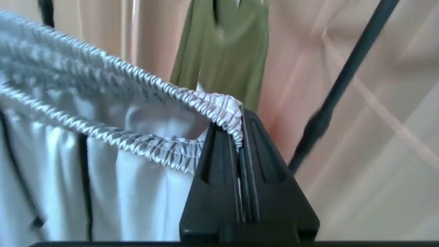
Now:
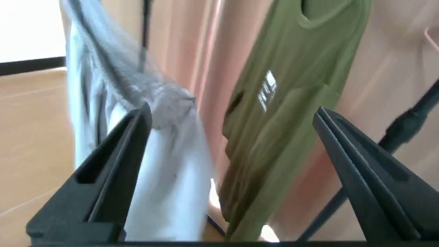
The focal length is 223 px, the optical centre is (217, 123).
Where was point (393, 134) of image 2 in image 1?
[307, 135]
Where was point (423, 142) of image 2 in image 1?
[335, 129]
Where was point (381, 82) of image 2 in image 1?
[297, 80]
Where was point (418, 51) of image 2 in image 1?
[322, 51]
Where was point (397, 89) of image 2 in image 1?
[310, 85]
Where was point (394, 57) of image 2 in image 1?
[304, 57]
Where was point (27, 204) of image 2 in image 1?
out of view
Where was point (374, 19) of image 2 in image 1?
[284, 22]
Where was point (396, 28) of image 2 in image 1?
[303, 31]
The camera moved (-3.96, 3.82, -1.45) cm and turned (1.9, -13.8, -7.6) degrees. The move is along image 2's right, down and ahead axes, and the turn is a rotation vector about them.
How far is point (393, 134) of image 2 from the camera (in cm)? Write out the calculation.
In image 1: (307, 135)
Lens distortion: small
With the camera's turn undone = (307, 135) rotated by (-1.9, 13.8, 7.6) degrees = (375, 162)
Shift in y = 162 - 134 = 28 px
Pixels from centre = 162 - 123 = 39 px
Depth = (focal length * move down - pixels from centre * move ahead) / shift = (223 * 3.82 - 39 * (-1.45)) / 28 = (851.86 - (-56.55)) / 28 = 908.41 / 28 = 32.4 cm
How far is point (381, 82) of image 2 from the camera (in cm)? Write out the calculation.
In image 1: (297, 80)
Lens distortion: small
With the camera's turn undone = (297, 80) rotated by (-1.9, 13.8, 7.6) degrees = (369, 99)
Shift in y = 99 - 82 = 17 px
Pixels from centre = 99 - 123 = -24 px
Depth = (focal length * move down - pixels from centre * move ahead) / shift = (223 * 3.82 - (-24) * (-1.45)) / 17 = (851.86 - 34.8) / 17 = 817.06 / 17 = 48.1 cm
